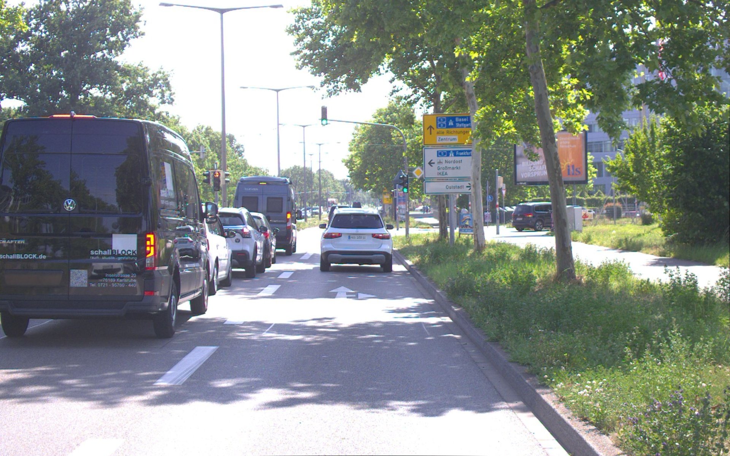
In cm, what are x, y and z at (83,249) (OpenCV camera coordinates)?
(-306, 28, 1427)

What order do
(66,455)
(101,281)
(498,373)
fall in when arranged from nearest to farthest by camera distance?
1. (66,455)
2. (498,373)
3. (101,281)

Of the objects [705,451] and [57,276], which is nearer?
[705,451]

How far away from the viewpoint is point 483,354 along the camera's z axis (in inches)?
553

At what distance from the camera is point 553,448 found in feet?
27.9

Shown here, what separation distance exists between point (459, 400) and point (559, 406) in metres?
1.47

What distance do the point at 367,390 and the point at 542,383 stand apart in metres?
1.51

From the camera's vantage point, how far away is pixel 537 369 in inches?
454

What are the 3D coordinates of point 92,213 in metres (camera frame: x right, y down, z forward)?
(-2.95, -0.11, 14.23)

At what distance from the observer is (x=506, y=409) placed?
33.2 feet

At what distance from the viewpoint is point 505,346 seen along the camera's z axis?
13582mm

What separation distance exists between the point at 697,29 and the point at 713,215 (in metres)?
19.0

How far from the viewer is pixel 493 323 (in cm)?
1520

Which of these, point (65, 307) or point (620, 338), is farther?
point (65, 307)

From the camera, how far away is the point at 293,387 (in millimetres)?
11322

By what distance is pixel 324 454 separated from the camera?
27.0ft

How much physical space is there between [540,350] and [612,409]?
11.5 ft

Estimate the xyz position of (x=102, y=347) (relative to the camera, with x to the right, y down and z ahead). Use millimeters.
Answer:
(-2854, 1351, 14266)

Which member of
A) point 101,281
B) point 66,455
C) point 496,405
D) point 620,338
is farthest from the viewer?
point 101,281

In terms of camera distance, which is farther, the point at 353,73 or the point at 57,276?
the point at 353,73

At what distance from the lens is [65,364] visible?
42.1 ft

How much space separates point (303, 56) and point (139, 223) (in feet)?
118

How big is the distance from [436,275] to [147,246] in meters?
14.0
